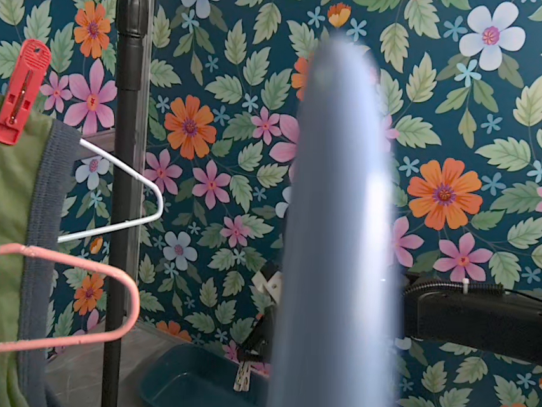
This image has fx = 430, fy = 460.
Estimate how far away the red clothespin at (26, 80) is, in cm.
22.9
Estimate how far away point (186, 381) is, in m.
0.84
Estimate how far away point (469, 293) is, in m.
0.44
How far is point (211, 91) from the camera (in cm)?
84.1
